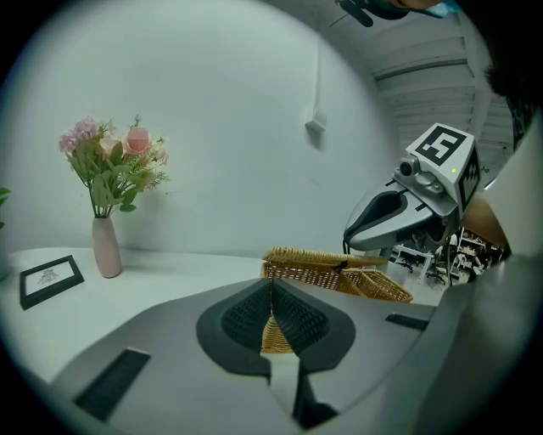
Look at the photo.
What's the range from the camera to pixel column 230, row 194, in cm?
approx. 39.5 cm

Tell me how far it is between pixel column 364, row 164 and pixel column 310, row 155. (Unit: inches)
approx. 22.4 in

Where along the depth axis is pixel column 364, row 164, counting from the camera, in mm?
approx. 763 mm

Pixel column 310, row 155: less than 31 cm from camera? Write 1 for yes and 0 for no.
0

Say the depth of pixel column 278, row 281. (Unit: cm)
approx. 10.0 cm

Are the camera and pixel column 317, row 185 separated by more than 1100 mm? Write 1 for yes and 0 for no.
0

